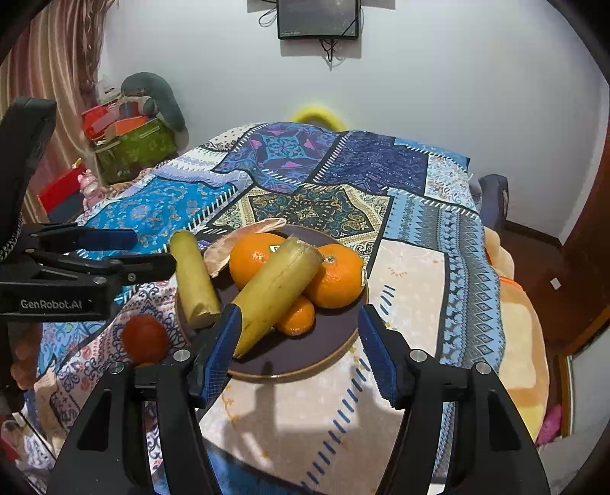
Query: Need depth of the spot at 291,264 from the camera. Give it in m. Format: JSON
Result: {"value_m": 0.172}
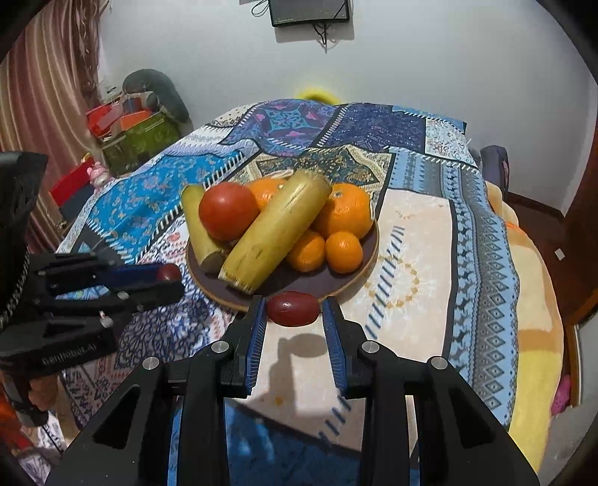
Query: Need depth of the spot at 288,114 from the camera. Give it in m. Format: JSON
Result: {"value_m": 0.487}
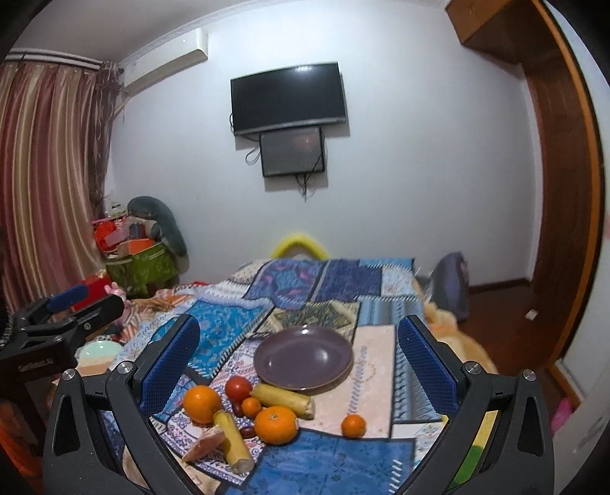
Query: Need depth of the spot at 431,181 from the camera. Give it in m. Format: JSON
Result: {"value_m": 1.342}
